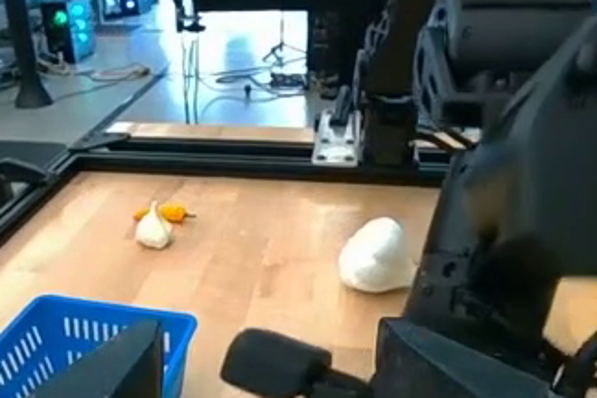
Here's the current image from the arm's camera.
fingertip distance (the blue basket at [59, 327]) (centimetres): 30.8
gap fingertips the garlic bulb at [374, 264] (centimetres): 36.2
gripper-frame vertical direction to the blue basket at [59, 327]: down
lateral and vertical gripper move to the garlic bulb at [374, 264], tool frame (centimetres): 10.7 right, 10.9 down
